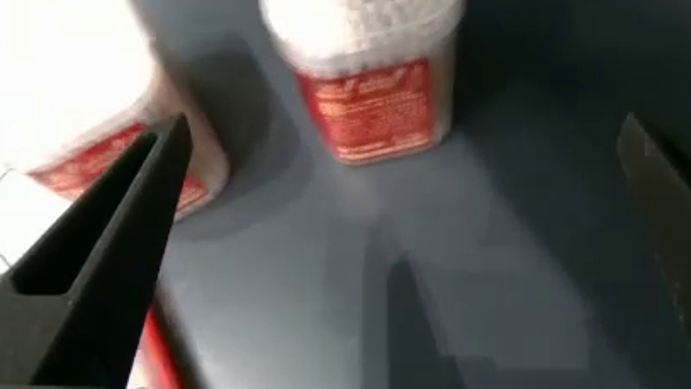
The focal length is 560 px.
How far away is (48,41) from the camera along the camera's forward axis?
0.179 m

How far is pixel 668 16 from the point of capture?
23.0cm

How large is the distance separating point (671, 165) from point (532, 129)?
12.0 cm

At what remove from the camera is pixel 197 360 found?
8.31 inches

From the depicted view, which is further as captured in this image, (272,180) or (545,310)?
(272,180)

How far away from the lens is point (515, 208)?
0.685 ft

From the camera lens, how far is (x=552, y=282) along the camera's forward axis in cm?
19.5

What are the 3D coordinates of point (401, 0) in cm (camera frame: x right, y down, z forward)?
(1.7, -5.9, 16.8)

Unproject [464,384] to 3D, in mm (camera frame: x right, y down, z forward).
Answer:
(38, 62, 187)

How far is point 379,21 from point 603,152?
10.4 centimetres

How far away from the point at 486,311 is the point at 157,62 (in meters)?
0.139

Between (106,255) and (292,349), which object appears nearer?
(106,255)

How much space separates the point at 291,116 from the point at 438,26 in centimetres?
9.9

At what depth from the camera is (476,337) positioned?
0.630 feet

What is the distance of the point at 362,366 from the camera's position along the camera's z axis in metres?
0.195

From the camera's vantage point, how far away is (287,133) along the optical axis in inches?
9.72

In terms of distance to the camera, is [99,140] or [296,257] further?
[296,257]
